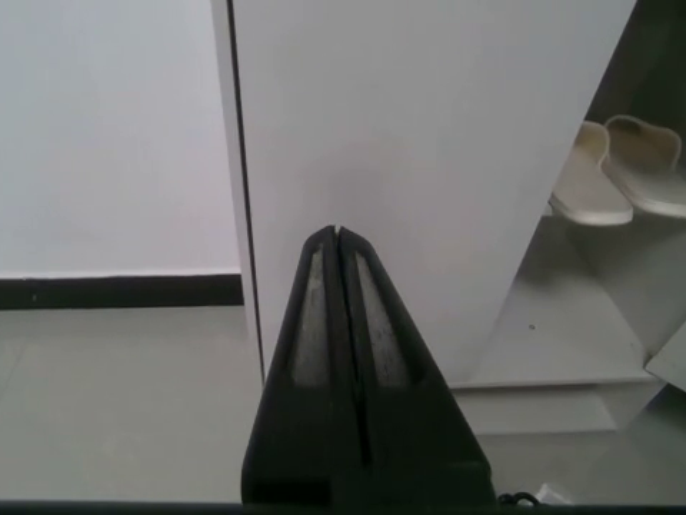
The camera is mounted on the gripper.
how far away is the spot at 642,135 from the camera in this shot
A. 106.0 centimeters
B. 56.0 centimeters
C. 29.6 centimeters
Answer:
B
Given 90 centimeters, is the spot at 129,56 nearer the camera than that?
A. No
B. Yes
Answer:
B
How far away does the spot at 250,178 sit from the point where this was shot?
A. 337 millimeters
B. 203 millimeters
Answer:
A
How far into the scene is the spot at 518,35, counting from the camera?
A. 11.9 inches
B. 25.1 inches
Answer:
A
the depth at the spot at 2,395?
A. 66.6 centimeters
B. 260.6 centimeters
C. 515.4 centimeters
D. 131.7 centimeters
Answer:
A
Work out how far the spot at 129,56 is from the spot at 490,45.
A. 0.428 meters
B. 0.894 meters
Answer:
A
